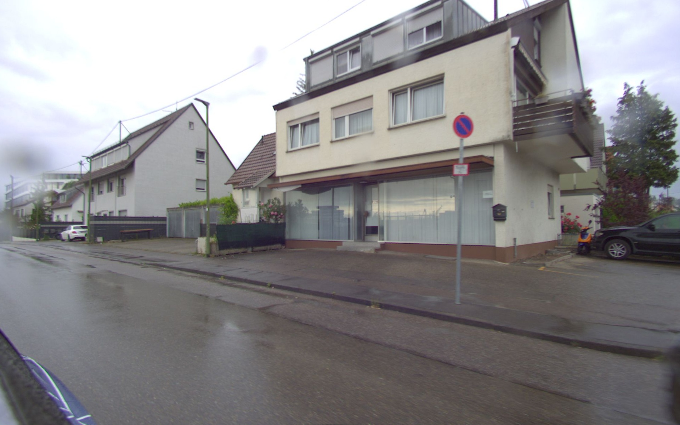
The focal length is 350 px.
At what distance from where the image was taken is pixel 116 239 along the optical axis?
26.7m

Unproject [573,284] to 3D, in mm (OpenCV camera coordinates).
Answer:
(5037, 1509, 7454)

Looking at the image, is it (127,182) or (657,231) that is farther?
(127,182)

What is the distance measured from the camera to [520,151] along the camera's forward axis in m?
11.5

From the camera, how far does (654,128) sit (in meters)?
24.8

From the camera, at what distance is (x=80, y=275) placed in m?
10.2

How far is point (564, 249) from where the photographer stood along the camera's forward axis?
600 inches

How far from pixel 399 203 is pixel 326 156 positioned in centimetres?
377

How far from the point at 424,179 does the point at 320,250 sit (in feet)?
16.7

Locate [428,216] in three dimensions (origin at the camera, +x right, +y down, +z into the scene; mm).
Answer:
(3263, 194, 12256)

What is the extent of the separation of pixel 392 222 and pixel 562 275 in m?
5.82

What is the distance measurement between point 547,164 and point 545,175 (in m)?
0.46

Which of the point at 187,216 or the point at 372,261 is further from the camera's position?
the point at 187,216

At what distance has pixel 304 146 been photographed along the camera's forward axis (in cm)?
1610

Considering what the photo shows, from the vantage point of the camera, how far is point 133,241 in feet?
87.8

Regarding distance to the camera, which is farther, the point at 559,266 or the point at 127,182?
the point at 127,182

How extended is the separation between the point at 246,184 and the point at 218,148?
17.2m

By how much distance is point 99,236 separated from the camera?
85.0 ft

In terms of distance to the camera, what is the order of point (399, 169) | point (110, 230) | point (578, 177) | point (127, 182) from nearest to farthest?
point (399, 169)
point (578, 177)
point (110, 230)
point (127, 182)

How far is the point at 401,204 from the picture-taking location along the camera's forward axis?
1299cm

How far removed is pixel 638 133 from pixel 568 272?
24085 millimetres

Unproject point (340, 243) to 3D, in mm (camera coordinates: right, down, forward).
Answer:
(256, 1261, 14485)

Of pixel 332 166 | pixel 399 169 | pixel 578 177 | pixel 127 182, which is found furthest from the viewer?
pixel 127 182
